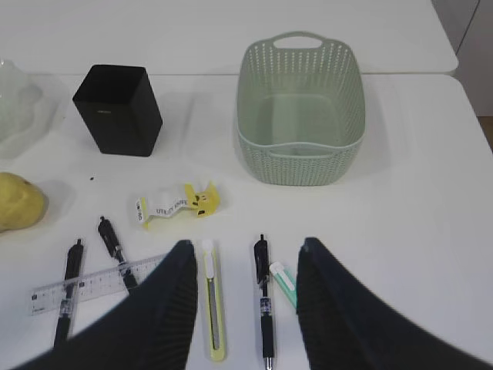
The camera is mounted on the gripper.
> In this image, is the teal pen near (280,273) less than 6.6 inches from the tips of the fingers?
no
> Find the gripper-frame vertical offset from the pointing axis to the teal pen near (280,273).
down 7.7 inches
